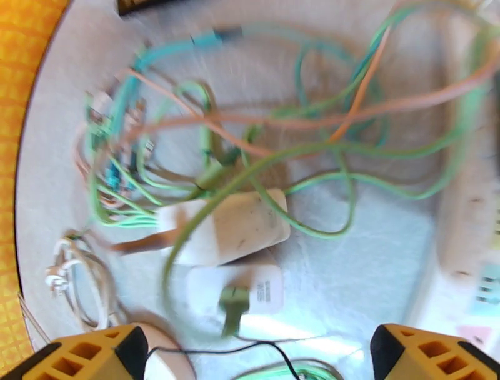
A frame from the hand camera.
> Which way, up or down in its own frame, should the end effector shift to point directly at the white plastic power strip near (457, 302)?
It's down in the gripper's frame.
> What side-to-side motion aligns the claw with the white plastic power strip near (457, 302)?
11.9cm right, roughly.
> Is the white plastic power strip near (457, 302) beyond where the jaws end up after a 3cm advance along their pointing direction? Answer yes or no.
No
